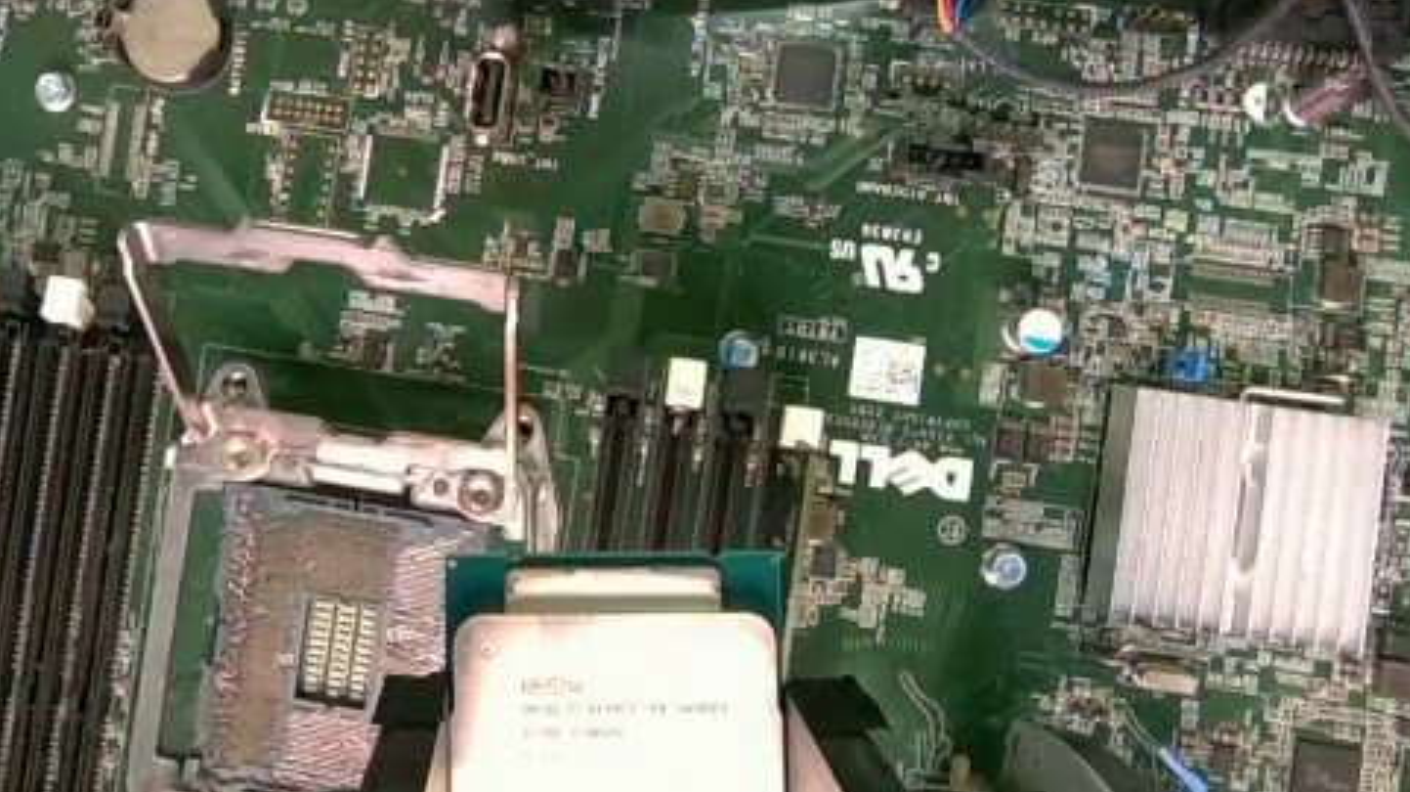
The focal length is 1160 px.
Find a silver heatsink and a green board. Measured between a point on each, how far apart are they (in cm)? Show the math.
Silver heatsink: at (1238, 503), depth ≈ 20.1 cm
Green board: at (790, 177), depth ≈ 22.0 cm
Gap in the image plane ≈ 9.5 cm
Depth gap = 22.0 - 20.1 = 1.9 cm
Straight-line distance = √(gap in the image plane² + depth gap²) = √(9.5² + 1.9²) = 9.7 cm
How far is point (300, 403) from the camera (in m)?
0.225
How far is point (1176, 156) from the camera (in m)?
0.215
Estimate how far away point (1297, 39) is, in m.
0.210
